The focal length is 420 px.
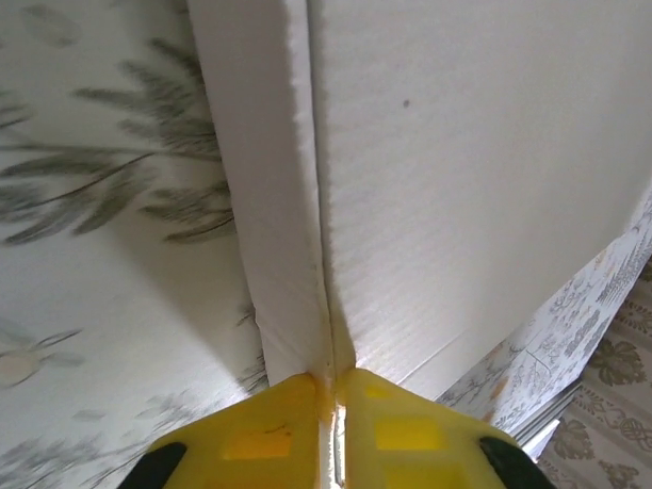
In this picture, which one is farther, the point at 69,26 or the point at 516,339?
the point at 516,339

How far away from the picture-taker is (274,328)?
101mm

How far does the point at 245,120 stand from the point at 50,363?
5.9cm

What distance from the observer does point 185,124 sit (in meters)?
0.07

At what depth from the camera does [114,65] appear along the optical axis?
63 mm

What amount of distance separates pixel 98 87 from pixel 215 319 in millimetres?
56

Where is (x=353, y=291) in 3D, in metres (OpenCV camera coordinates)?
(0.006, 0.010, 0.085)

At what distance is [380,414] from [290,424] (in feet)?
0.05

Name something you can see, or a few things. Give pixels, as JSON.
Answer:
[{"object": "white card", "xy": [459, 146]}]

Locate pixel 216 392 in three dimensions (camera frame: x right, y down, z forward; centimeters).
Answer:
(-2.9, 4.0, 11.1)

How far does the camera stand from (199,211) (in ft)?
0.27

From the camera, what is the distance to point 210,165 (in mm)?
81

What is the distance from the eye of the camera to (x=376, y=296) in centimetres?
9.3

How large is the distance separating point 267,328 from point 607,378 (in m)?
0.64

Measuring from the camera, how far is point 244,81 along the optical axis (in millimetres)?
63

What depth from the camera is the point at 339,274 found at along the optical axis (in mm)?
79

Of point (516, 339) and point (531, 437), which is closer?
point (516, 339)

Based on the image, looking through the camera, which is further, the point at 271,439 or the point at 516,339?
the point at 516,339
